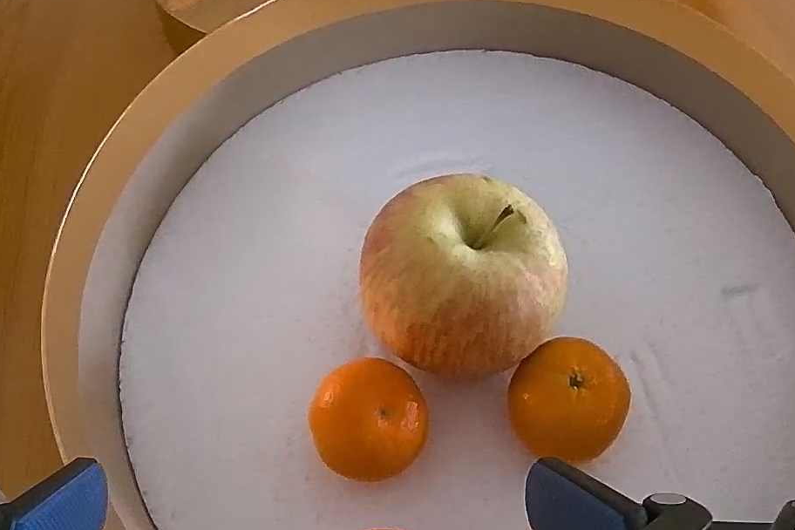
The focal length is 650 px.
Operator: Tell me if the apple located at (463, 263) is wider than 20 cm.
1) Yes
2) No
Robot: 2) No
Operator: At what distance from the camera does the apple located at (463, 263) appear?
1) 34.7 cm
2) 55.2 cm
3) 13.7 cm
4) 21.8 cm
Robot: 4) 21.8 cm
